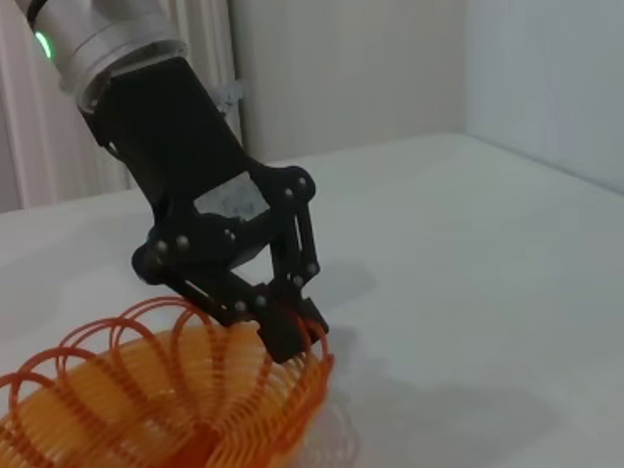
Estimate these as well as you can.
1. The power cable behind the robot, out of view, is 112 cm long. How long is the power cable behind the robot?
112 cm
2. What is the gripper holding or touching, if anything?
It is at the looped rim of the orange basket and appears to be gripping it.
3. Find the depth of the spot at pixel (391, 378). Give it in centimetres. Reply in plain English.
The z-distance from the camera to the spot at pixel (391, 378) is 51.9 centimetres.
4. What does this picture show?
A black robotic gripper is at the rim of an orange woven basket on a white surface.
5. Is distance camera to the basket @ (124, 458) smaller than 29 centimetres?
no
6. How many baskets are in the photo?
One basket
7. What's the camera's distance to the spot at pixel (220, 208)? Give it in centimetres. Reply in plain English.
The spot at pixel (220, 208) lies at roughly 40.3 centimetres from the camera.
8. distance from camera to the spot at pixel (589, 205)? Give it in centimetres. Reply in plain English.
The photo places the spot at pixel (589, 205) at a depth of 74.8 centimetres.
